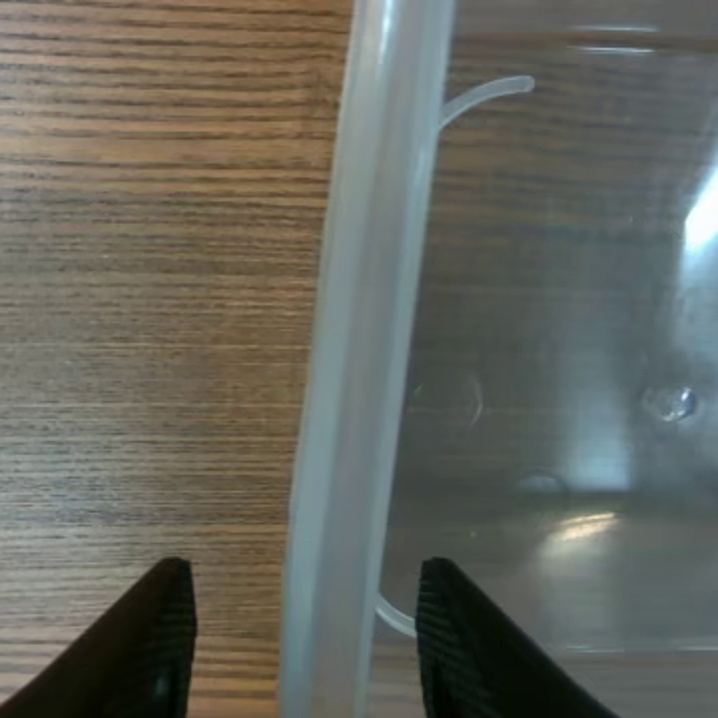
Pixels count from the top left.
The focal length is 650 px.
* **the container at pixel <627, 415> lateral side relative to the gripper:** right
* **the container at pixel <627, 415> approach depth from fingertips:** 70 millimetres
